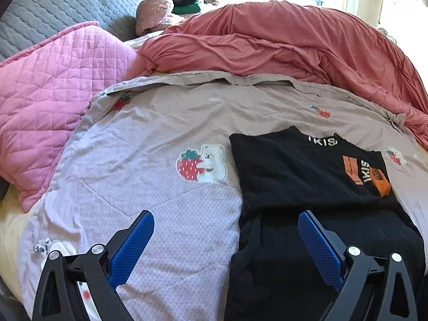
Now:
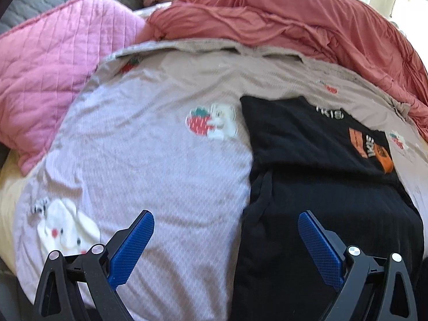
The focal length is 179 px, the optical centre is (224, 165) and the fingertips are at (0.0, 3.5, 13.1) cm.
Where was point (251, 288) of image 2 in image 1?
out of view
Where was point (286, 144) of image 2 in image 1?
[275, 186]
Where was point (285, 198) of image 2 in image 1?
[274, 243]
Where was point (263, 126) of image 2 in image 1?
[252, 167]
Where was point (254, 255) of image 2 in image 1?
[242, 299]
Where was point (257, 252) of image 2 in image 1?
[244, 296]
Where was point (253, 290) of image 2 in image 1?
out of view
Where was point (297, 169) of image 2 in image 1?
[287, 211]
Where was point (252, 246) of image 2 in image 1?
[239, 291]
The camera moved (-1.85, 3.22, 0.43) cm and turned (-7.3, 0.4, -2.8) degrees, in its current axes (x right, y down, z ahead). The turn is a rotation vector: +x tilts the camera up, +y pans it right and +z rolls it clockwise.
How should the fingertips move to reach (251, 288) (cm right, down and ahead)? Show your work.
Match in image 1: out of view, so can't triangulate
Depth by eye ≈ 14.5 cm
Right of the camera ≈ 2.7 cm
Down from the camera ≈ 12.2 cm
Offset = (right, down, depth) - fingertips = (2.7, 12.2, 14.5) - (0.0, 3.5, 13.1) = (2.7, 8.7, 1.4) cm
Between the fingers? no
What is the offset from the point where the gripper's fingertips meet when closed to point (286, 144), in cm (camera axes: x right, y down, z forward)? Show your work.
Match in image 1: (275, 186)
Lens distortion: too large to triangulate
Depth by eye ≈ 24.9 cm
Right of the camera ≈ 9.1 cm
Down from the camera ≈ -3.0 cm
Offset = (right, down, depth) - fingertips = (9.1, -3.0, 24.9) - (0.0, 3.5, 13.1) = (9.1, -6.5, 11.8) cm
Between the fingers? no
